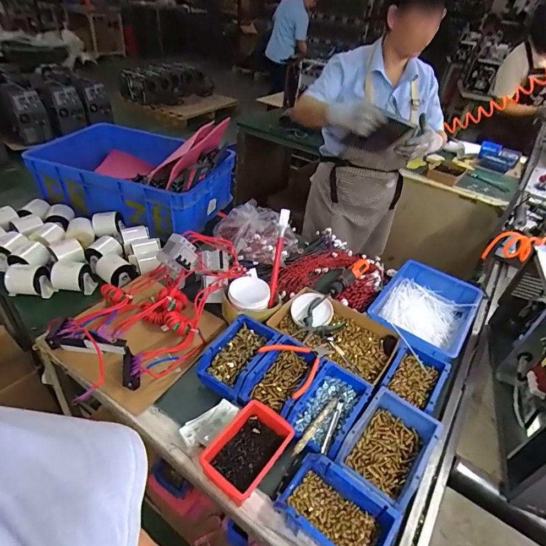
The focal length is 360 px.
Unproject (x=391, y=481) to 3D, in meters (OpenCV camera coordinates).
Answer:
(0.199, 0.349, 0.606)

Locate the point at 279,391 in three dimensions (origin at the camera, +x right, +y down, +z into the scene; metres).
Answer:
(0.013, 0.230, 0.704)

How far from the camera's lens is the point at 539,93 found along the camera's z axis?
2.053 m

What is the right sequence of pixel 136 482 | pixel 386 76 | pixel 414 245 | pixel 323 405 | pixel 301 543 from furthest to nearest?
pixel 414 245
pixel 386 76
pixel 323 405
pixel 301 543
pixel 136 482

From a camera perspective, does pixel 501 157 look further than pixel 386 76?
Yes

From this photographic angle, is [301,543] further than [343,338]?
No

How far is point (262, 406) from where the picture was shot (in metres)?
0.661

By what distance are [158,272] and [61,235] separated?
1.419ft

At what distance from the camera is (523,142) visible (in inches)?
91.67

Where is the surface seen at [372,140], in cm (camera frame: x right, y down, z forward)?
(29.3, -39.0, 106.1)

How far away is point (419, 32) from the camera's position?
1109 mm

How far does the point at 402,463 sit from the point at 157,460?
24.03 inches

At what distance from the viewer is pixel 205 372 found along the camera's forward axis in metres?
0.717

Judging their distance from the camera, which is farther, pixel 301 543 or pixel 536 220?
pixel 536 220

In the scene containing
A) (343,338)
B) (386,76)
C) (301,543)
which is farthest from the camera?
(386,76)

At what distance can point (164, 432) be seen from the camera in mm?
655

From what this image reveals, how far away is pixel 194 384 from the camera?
2.397 ft

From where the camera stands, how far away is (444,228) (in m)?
1.724

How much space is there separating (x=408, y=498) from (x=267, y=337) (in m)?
0.379

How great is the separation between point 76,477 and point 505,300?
1028 millimetres

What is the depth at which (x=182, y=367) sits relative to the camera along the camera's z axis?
0.759m

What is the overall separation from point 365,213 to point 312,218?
21.2 cm

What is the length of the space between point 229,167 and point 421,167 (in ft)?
3.199
